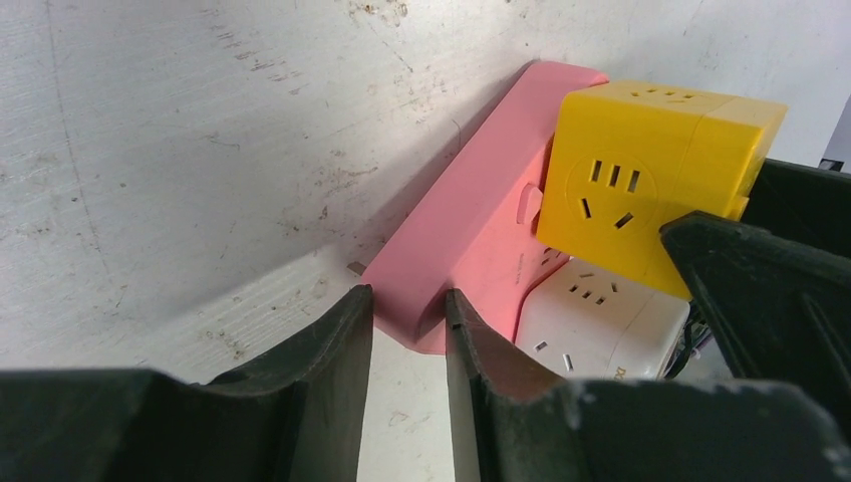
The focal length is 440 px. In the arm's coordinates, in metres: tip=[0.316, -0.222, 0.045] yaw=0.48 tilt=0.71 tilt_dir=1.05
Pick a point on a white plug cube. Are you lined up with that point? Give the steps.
White plug cube: pixel (601, 323)
Going straight down, the gripper lands at: (408, 295)
Gap right in the picture ~ 0.076 m
Gap up in the picture ~ -0.029 m
Picture right, in the arm's axes = (cos(yaw), sin(yaw)) = (cos(0.48), sin(0.48)) = (0.887, 0.462)
Picture up, in the arm's axes = (-sin(yaw), cos(yaw)) = (-0.462, 0.887)
Move = gap right * picture right + gap up * picture up = 0.076 * (0.887, 0.462) + (-0.029) * (-0.462, 0.887) = (0.081, 0.009) m
Goal = tip + move = (0.316, -0.222) + (0.081, 0.009) = (0.397, -0.213) m
Distance to move = sqrt(0.081**2 + 0.009**2) = 0.081 m
Lined up (within 0.02 m)? 0.081 >= 0.02, so no
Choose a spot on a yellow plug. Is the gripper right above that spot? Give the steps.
Yellow plug: pixel (660, 146)
Going straight down, the gripper lands at: (408, 295)
Gap right in the picture ~ 0.071 m
Gap up in the picture ~ 0.050 m
Picture right, in the arm's axes = (cos(yaw), sin(yaw)) = (cos(0.48), sin(0.48)) = (0.887, 0.462)
Picture up, in the arm's axes = (-sin(yaw), cos(yaw)) = (-0.462, 0.887)
Move = gap right * picture right + gap up * picture up = 0.071 * (0.887, 0.462) + 0.050 * (-0.462, 0.887) = (0.040, 0.077) m
Goal = tip + move = (0.316, -0.222) + (0.040, 0.077) = (0.356, -0.145) m
Distance to move = sqrt(0.040**2 + 0.077**2) = 0.087 m
Lined up (within 0.02 m)? 0.087 >= 0.02, so no
